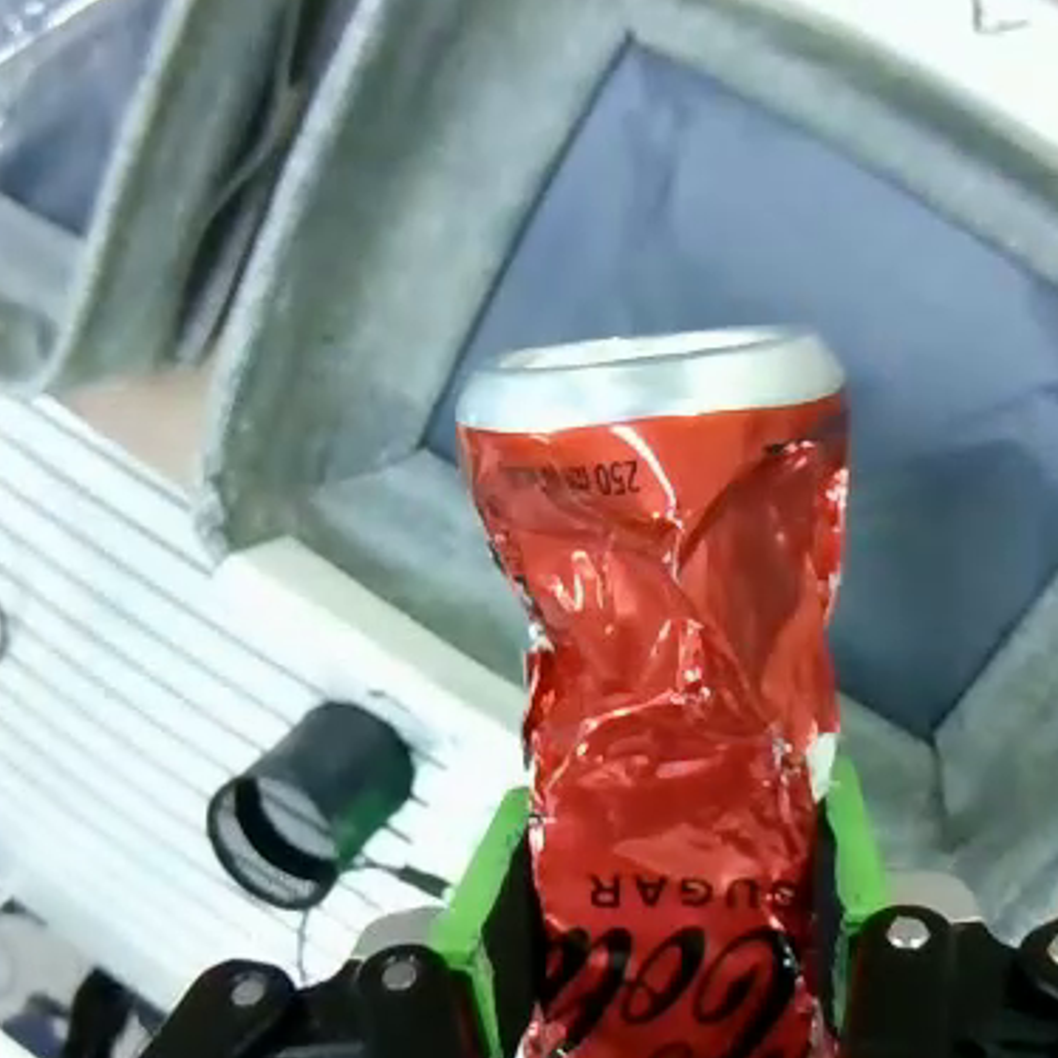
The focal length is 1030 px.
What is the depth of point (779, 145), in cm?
30.5
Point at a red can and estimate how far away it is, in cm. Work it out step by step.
Pixel: (671, 717)
Edge pixels: (530, 768), (837, 736)
Size in the image = sqrt((837 - 530)^2 + (768 - 736)^2) = 309 px
Physical size: about 4.2 cm
Distance from the camera = focal length * physical size / size in the image = 1030 * 4.2 / 309 = 14.0 cm
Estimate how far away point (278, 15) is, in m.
0.28
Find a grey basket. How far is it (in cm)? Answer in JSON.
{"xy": [315, 366], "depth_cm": 31.6}
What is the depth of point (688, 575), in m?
0.13
